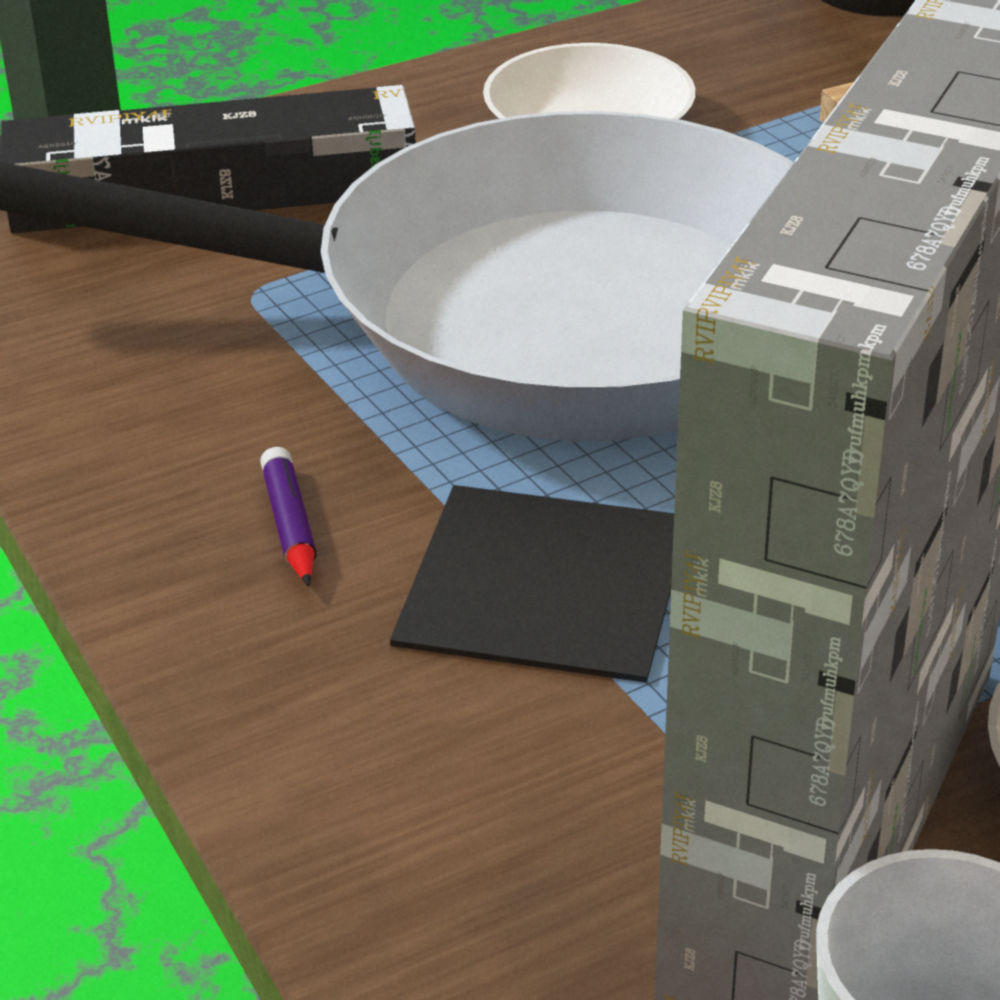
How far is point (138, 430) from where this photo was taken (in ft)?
3.12

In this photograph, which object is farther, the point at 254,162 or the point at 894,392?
the point at 254,162

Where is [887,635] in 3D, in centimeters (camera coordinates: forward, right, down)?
(59.6, 10.6, 3.7)

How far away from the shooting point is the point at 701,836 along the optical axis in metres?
0.63

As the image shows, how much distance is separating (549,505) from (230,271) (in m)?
0.24

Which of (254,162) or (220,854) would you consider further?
(254,162)

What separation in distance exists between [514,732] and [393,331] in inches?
10.49

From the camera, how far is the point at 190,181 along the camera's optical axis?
3.549 feet

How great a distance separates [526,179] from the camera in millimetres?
1079

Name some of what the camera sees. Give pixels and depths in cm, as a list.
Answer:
- marker (289, 511): 88.2 cm
- box (220, 147): 107.3 cm

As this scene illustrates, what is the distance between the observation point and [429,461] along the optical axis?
0.93 m

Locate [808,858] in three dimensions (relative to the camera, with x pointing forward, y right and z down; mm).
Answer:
(617, 87, 102)

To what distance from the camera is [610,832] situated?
0.76 m

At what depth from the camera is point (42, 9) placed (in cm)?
240.9

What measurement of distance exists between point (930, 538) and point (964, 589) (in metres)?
0.09

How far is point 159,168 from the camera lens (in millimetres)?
1075

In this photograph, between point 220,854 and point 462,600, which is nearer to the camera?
point 220,854

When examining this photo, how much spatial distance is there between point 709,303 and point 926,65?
14.3 centimetres
